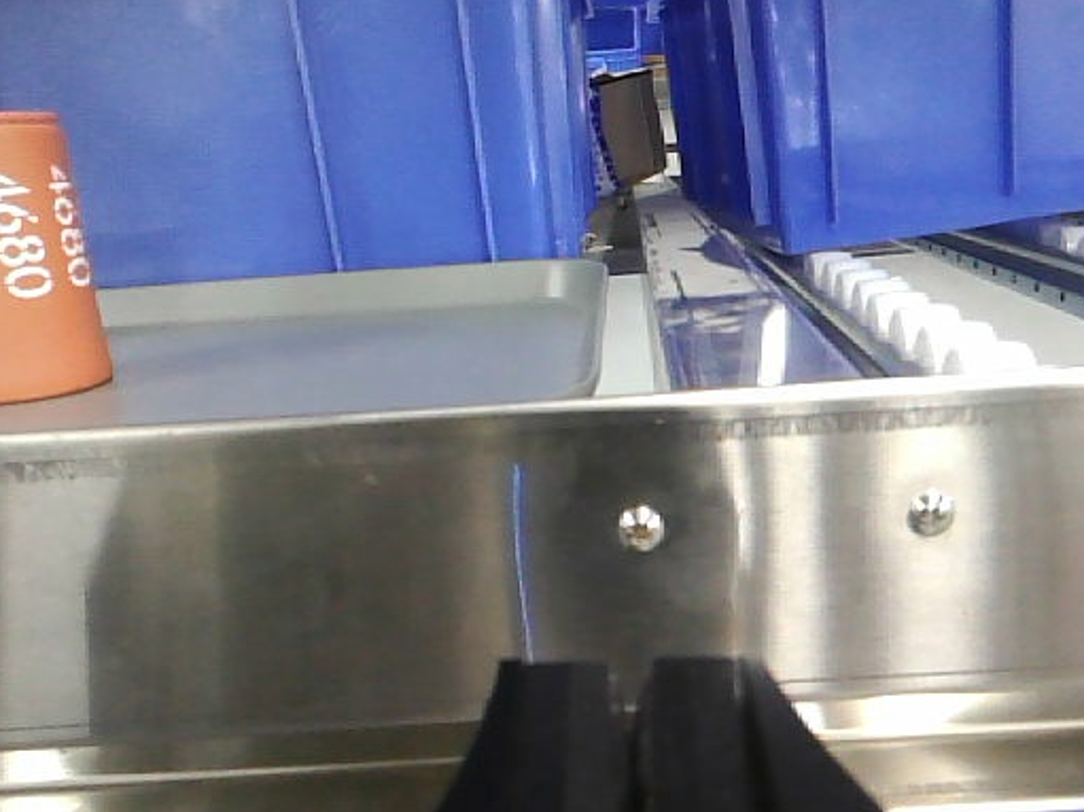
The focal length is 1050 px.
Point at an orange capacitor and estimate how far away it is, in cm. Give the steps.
Location: (22, 336)
Endpoints: (26, 113), (26, 399)
Span in the image = 399 − 113 = 286 px
Actual span ≈ 8.3 cm
Distance from the camera = focal length × actual span / span in the image = 1050 × 8.3 / 286 = 30.5 cm
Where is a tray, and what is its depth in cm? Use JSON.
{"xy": [499, 329], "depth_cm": 40.3}
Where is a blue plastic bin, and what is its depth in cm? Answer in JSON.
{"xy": [268, 119], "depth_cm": 44.3}
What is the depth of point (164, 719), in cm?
22.1
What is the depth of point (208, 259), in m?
0.46
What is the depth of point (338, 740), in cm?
22.2
